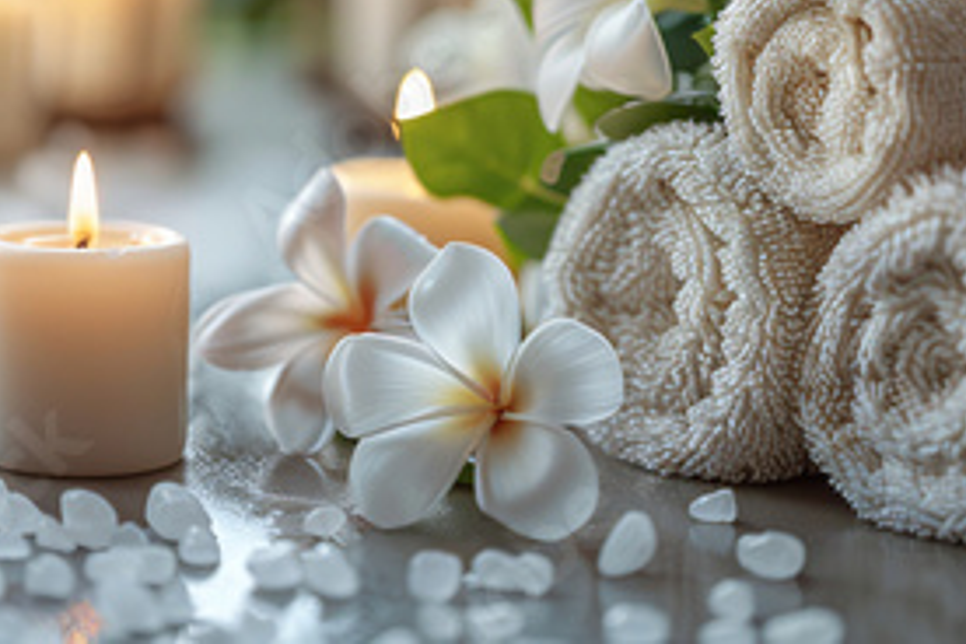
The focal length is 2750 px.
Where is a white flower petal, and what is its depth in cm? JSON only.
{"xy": [390, 386], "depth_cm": 65.4}
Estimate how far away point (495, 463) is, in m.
0.653
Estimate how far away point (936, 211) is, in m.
0.633
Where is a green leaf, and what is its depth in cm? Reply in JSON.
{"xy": [484, 152], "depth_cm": 77.4}
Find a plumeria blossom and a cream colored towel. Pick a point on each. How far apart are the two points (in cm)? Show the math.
Plumeria blossom: pixel (474, 404), depth ≈ 65.8 cm
Cream colored towel: pixel (694, 302), depth ≈ 68.4 cm
Difference across the image ≈ 5.9 cm
Depth difference = 68.4 - 65.8 = 2.6 cm
Straight-line distance = sqrt(difference across the image^2 + depth difference^2) = sqrt(5.9^2 + 2.6^2) = 6.4 cm
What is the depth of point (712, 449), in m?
0.685
